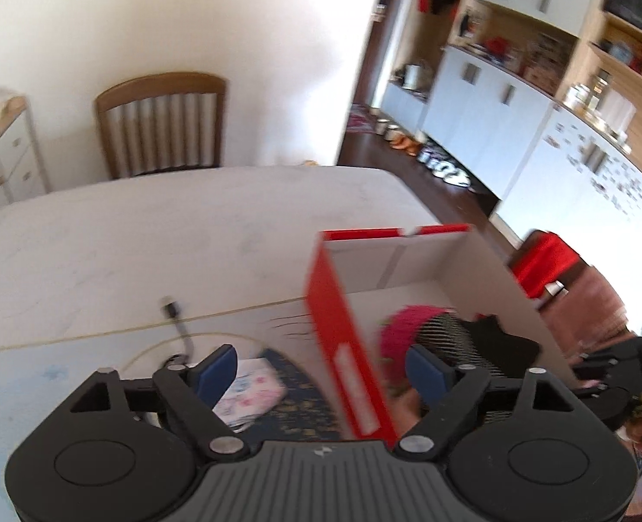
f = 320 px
<question>Could you estimate how far pixel (555, 349) is from the camera?
[A] 13.3 centimeters
[B] 53.2 centimeters
[C] 26.6 centimeters</question>
<answer>[C] 26.6 centimeters</answer>
<question>Hey, which is nearer the camera, pixel (544, 156) or pixel (442, 519)?
[A] pixel (442, 519)
[B] pixel (544, 156)</question>
<answer>[A] pixel (442, 519)</answer>
<question>Distance from camera to pixel (344, 52): does it exceed 200 centimeters?
[A] No
[B] Yes</question>
<answer>[A] No</answer>
<question>Which one is more distant from the lens: pixel (498, 35) or pixel (245, 413)?
[A] pixel (245, 413)
[B] pixel (498, 35)</question>
<answer>[B] pixel (498, 35)</answer>
<question>What depth would a depth sensor at the camera report for pixel (212, 88)?
[A] 180.5 centimeters
[B] 256.1 centimeters
[C] 89.6 centimeters
[D] 127.2 centimeters</question>
<answer>[C] 89.6 centimeters</answer>
<question>Now find how far pixel (344, 52) is from pixel (442, 519).
[A] 65.6 centimeters
[B] 277.6 centimeters
[C] 135.0 centimeters</question>
<answer>[C] 135.0 centimeters</answer>
<question>Straight-line distance, pixel (555, 349) to pixel (212, 88)?
[A] 435.8 centimeters
[B] 107.8 centimeters
[C] 53.6 centimeters
[D] 216.7 centimeters</question>
<answer>[B] 107.8 centimeters</answer>
